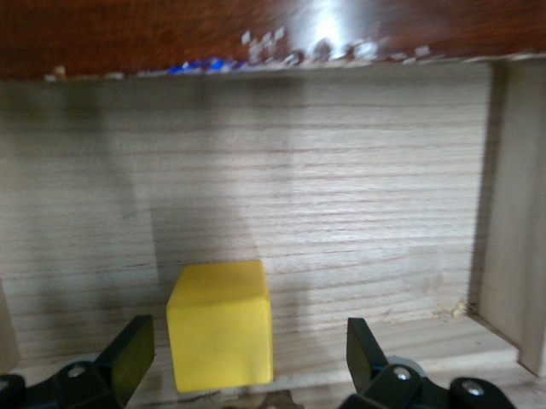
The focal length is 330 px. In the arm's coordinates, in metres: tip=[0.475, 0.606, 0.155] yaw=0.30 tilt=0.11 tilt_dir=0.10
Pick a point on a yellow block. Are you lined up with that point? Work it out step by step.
Yellow block: at (218, 307)
Where the gripper would land: (253, 325)
Gap right in the picture: about -0.016 m
Gap up in the picture: about 0.015 m
Picture right, in the arm's axes = (cos(yaw), sin(yaw)) = (cos(0.30), sin(0.30)) = (0.955, 0.296)
Picture up, in the arm's axes = (-sin(yaw), cos(yaw)) = (-0.296, 0.955)
Move = gap right * picture right + gap up * picture up = -0.016 * (0.955, 0.296) + 0.015 * (-0.296, 0.955) = (-0.020, 0.010) m
New position = tip + move = (0.475, 0.606) + (-0.020, 0.010) = (0.455, 0.616) m
Distance to move = sqrt((-0.020)^2 + 0.010^2) = 0.022 m
Lined up (within 0.02 m)? 0.022 >= 0.02, so no
